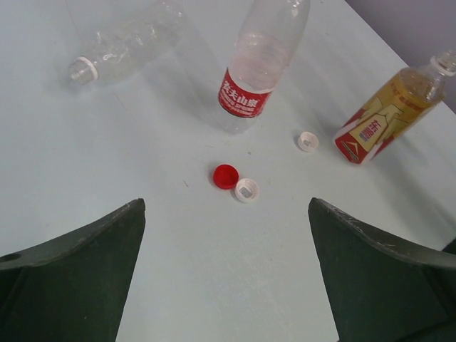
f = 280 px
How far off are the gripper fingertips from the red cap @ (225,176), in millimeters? 210
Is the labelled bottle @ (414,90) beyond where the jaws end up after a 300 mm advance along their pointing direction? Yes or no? no
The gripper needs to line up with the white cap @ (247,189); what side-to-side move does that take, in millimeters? 25 to the right
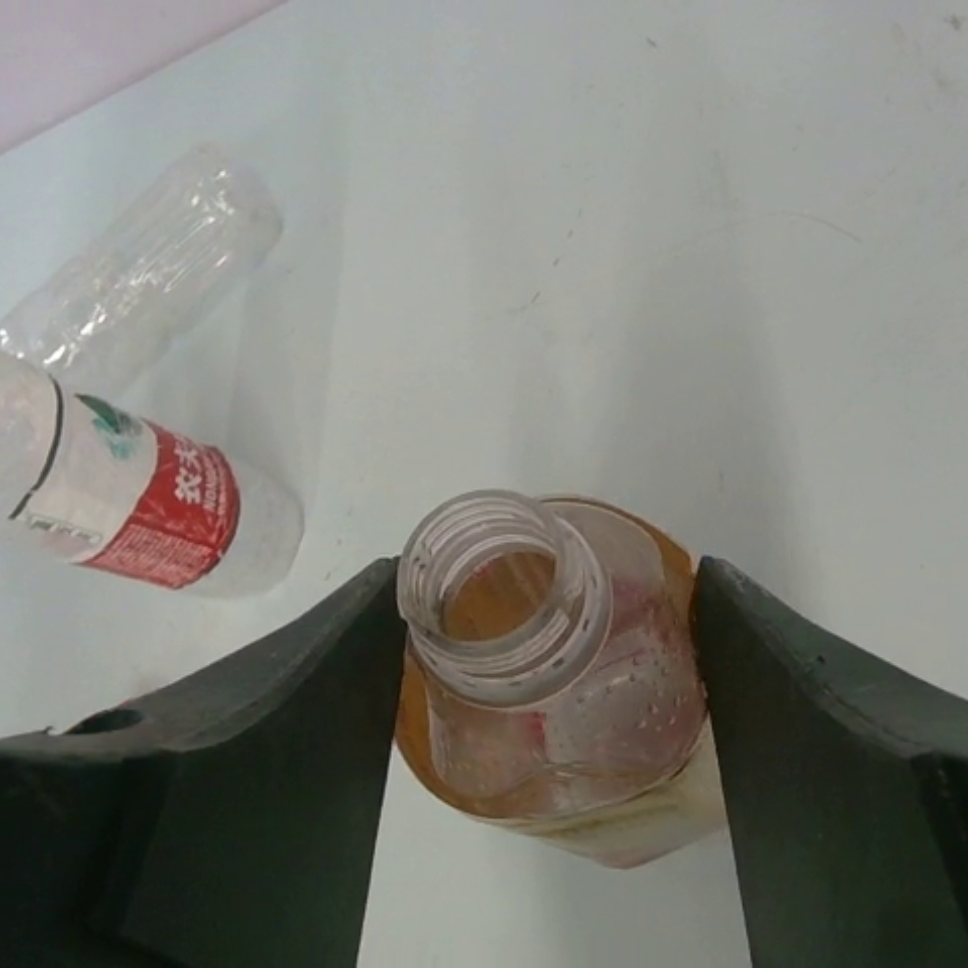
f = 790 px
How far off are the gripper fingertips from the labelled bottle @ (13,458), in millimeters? 198
